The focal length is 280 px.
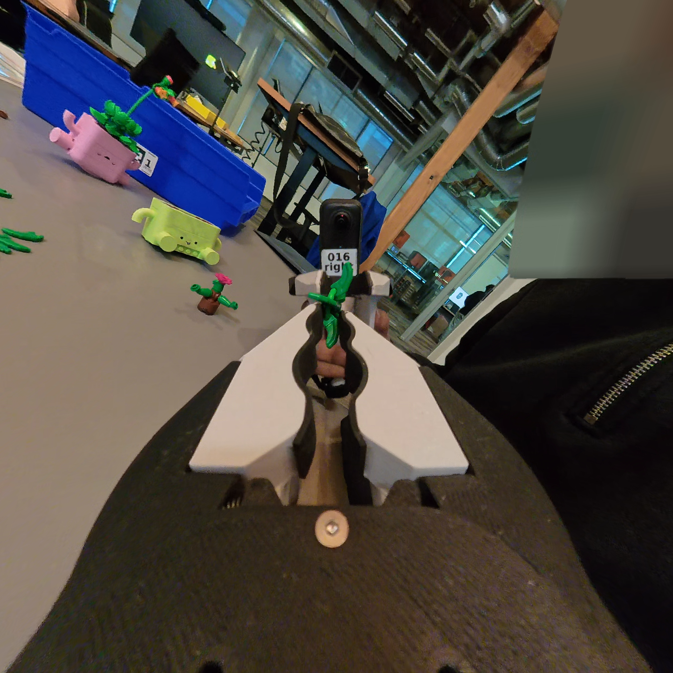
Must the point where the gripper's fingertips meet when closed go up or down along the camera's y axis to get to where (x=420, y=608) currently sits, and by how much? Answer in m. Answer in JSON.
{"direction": "down", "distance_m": 0.054}

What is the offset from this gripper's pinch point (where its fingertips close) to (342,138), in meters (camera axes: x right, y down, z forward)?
(0.032, -1.017, 1.319)

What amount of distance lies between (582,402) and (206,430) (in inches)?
8.94

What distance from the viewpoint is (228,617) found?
4.1 cm

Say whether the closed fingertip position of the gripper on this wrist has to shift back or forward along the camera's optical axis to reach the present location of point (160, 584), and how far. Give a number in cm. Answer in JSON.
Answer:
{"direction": "back", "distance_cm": 10.9}

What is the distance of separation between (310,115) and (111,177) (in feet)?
4.770

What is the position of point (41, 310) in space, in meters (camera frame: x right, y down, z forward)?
(-0.164, -0.015, 0.157)

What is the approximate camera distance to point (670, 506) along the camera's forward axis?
130 millimetres

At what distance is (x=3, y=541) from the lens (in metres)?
0.089

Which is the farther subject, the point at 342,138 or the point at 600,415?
the point at 342,138

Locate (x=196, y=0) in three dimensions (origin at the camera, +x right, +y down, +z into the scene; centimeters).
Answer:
(-214.2, -512.1, 430.8)

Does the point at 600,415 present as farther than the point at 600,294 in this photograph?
No

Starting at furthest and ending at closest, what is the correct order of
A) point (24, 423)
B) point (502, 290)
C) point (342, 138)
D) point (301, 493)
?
point (502, 290)
point (342, 138)
point (301, 493)
point (24, 423)

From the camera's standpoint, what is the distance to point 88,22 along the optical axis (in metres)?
2.523

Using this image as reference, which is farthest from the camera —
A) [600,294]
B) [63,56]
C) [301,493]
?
[63,56]

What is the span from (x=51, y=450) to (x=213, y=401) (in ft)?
0.296

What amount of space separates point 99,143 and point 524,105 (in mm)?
3395

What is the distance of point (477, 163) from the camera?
3.725 m

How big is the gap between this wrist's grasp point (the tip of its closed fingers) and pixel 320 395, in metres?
0.151

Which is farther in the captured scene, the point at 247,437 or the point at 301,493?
the point at 301,493

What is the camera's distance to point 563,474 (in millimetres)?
176

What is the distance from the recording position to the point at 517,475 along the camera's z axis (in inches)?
2.47

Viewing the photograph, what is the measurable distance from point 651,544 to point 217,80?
5877mm

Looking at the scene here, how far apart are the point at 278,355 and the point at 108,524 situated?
58 mm

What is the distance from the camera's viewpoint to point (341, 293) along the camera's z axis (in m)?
0.144

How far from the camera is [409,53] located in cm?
348.1

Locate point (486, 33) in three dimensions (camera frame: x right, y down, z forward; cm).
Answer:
(123.3, -249.5, 232.2)
